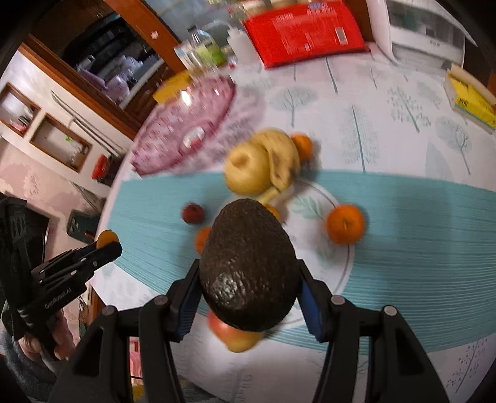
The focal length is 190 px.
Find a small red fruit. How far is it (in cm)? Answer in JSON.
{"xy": [193, 213], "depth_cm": 27.9}
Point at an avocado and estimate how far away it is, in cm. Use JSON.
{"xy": [248, 263], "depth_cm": 9.2}
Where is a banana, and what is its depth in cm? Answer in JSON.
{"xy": [281, 148], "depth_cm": 20.8}
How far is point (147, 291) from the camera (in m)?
0.301
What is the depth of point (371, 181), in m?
0.209
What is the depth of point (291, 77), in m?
0.342
